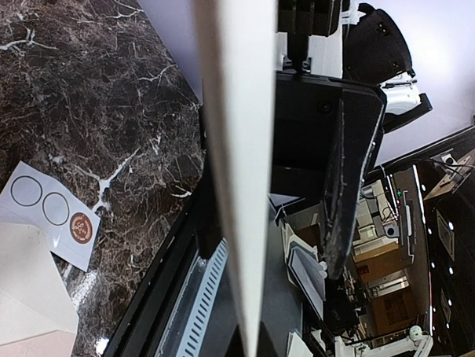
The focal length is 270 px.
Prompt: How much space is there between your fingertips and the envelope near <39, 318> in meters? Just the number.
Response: 0.197

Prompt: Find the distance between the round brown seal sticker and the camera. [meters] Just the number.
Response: 0.242

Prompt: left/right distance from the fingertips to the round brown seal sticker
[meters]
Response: 0.172 left

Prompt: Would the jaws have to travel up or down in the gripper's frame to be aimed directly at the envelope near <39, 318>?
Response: down

